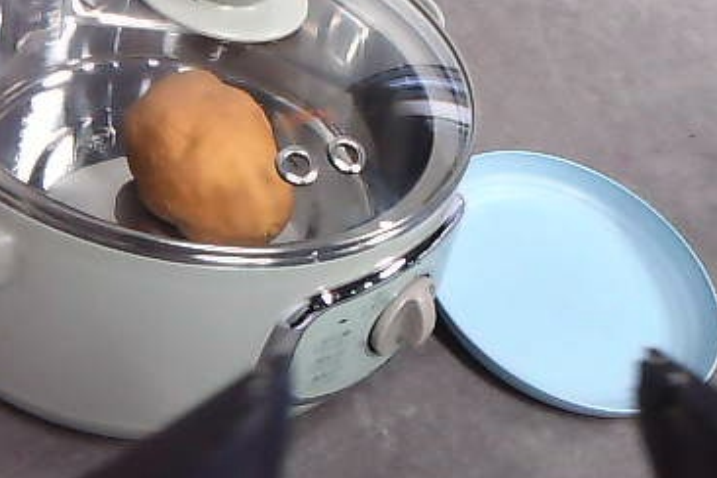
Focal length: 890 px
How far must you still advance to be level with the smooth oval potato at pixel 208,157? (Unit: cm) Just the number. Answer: 24.9
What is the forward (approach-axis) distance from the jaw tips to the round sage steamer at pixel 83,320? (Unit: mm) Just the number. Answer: 164
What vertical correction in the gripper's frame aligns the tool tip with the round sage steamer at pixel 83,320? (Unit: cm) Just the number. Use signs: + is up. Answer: -7.7
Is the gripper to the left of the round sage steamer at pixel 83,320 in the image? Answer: no
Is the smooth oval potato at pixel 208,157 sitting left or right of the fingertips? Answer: left
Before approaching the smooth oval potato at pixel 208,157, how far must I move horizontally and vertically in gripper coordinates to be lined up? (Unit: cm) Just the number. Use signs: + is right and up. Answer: -11.1, -4.4
